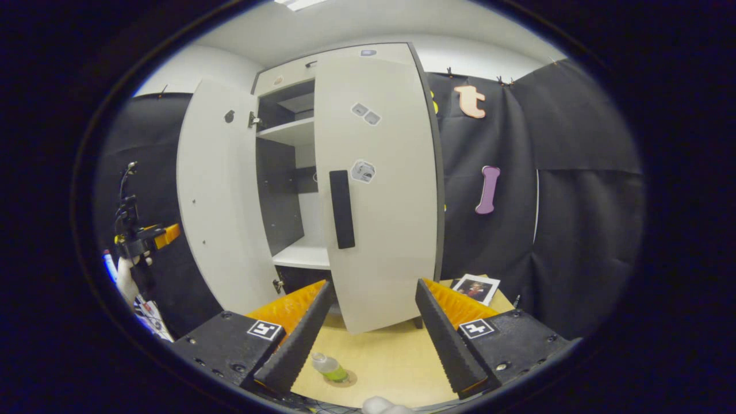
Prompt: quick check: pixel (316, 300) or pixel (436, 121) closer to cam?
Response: pixel (316, 300)

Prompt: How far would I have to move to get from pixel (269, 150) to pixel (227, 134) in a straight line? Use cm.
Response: 18.2

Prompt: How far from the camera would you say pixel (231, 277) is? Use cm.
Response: 30.1

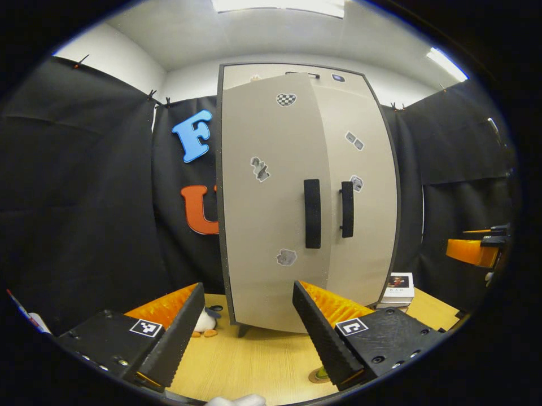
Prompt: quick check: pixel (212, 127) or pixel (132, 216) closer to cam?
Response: pixel (132, 216)

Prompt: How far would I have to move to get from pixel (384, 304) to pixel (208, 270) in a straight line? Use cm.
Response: 100.5

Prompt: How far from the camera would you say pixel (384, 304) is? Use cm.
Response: 44.4

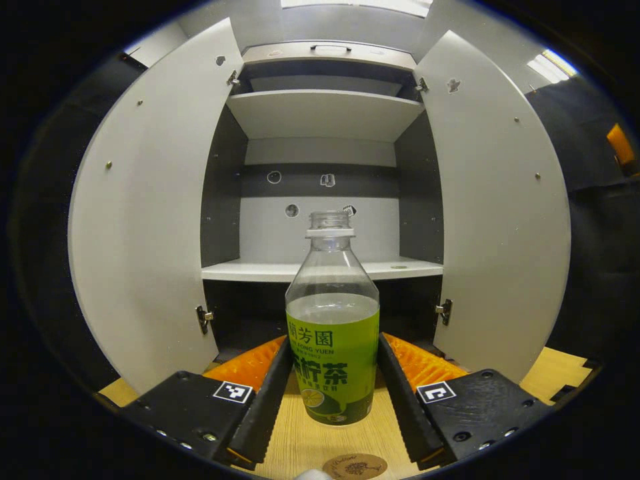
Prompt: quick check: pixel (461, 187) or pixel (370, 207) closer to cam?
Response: pixel (461, 187)

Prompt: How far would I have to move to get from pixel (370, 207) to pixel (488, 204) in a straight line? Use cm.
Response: 39.0

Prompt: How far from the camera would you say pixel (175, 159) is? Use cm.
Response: 23.4

